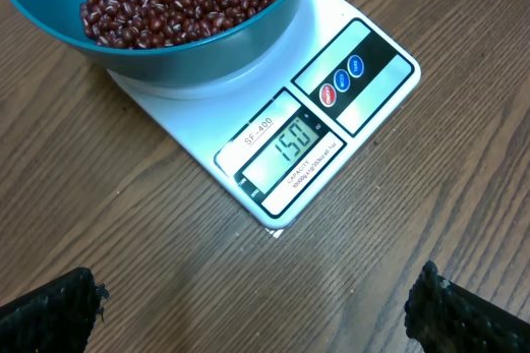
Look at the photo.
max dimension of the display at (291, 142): 51 mm
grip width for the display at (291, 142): 20 mm
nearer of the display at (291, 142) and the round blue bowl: The round blue bowl
